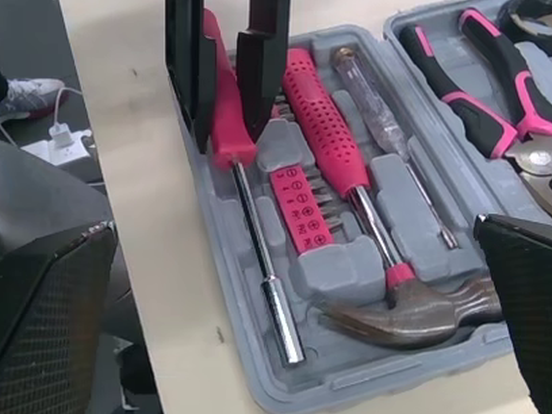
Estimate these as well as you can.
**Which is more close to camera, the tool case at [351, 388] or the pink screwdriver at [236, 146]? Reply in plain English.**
Going with the tool case.

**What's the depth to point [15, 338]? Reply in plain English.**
Close to 6.2 centimeters.

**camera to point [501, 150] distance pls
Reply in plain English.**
About 26.2 centimeters.

